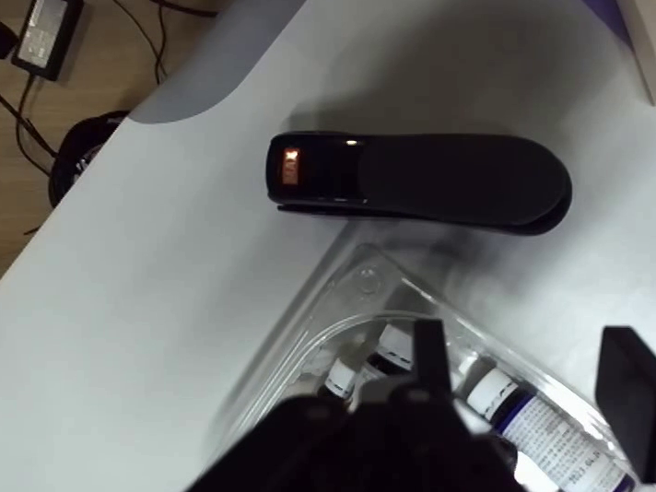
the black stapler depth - 270mm
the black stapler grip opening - 35mm
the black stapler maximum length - 128mm
